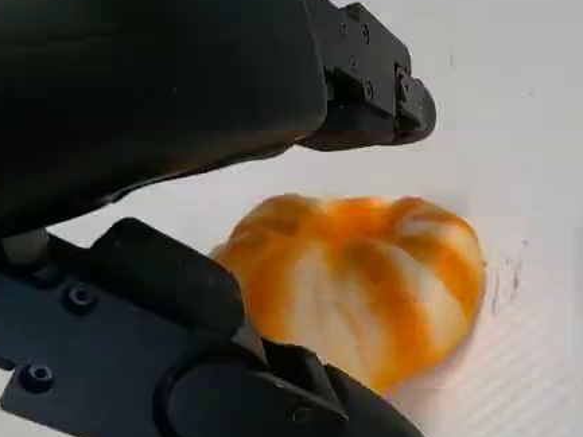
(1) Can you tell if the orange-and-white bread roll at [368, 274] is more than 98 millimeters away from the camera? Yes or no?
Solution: Yes.
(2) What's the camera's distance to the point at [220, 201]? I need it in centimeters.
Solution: Approx. 31.5 centimeters.
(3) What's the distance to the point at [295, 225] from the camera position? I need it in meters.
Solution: Approx. 0.200 meters.
